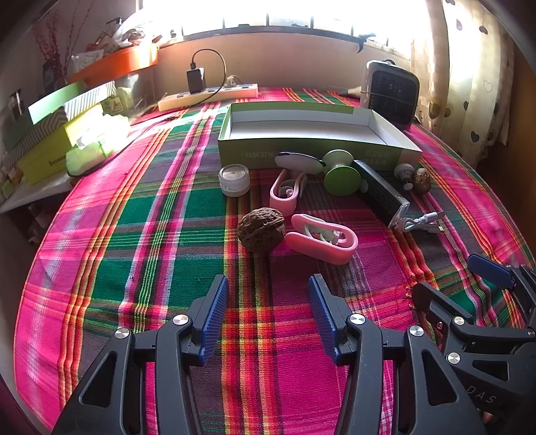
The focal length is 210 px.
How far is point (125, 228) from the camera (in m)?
0.159
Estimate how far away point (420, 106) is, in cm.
43.7
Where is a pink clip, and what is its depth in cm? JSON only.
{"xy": [323, 238], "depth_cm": 13.3}
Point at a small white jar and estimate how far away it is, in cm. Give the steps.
Pixel: (235, 180)
Edges: (219, 183), (250, 178)
Apparent size = √((250 - 219)² + (183 - 178)²) = 31 px
Actual size ≈ 2.7 cm
Depth = focal length · actual size / apparent size = 210 · 2.7 / 31 = 18.3 cm
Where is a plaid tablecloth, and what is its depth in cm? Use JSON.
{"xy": [134, 241], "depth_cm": 15.0}
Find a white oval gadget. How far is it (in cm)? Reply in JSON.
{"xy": [299, 162], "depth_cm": 17.0}
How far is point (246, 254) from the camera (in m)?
0.142
